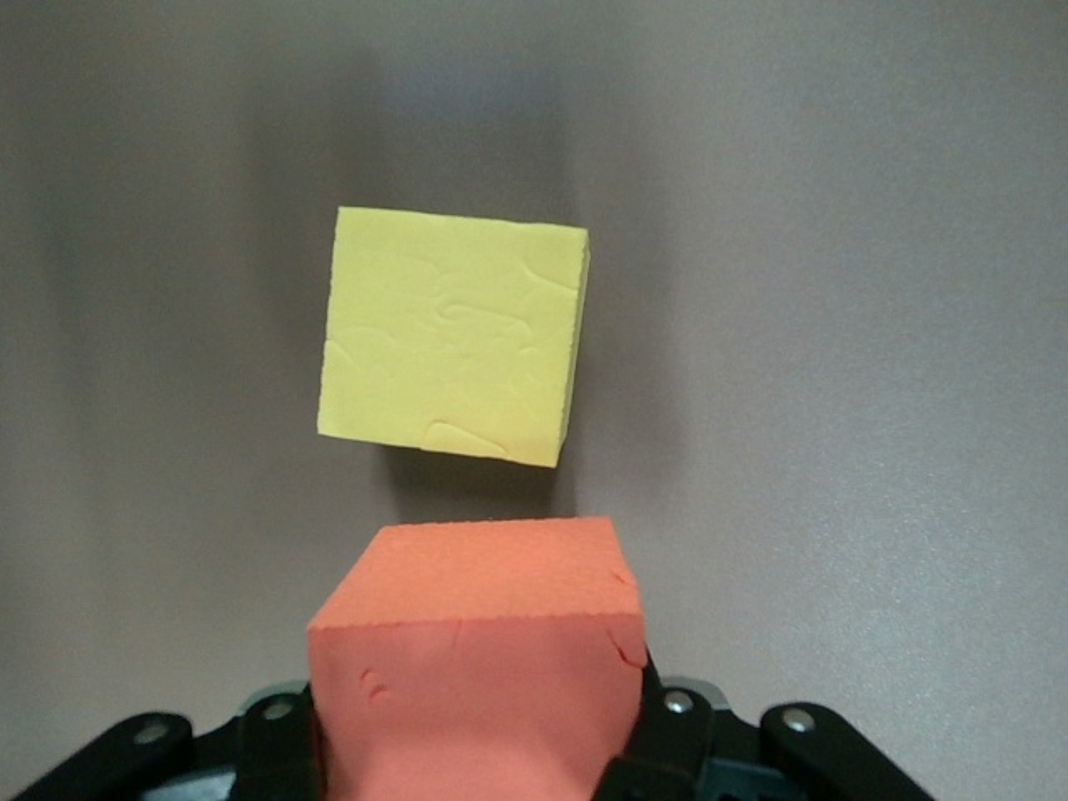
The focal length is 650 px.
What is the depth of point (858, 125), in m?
0.191
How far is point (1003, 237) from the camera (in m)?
0.185
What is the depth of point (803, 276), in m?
0.199
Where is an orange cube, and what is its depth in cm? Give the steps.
Location: (476, 651)
Edge pixels: (311, 670), (645, 656)
Size in pixels = √((645 − 311)² + (670 − 656)²) = 334 px
Real size ≈ 5.7 cm
Distance = focal length × real size ÷ size in pixels = 650 × 5.7 ÷ 334 = 11.1 cm
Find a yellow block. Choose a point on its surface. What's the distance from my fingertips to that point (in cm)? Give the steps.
Where the fingertips would meet: pixel (495, 638), depth ≈ 16.4 cm
Yellow block: pixel (454, 316), depth ≈ 16.0 cm
Ahead = object depth − fingertip depth = 16.0 − 16.4 = -0.4 cm
Right of the fingertips ≈ -1.0 cm
Down from the fingertips ≈ -8.1 cm
Total distance = √(ahead² + right² + down²) = √((-0.4)² + (-1.0)² + (-8.1)²) = 8.2 cm
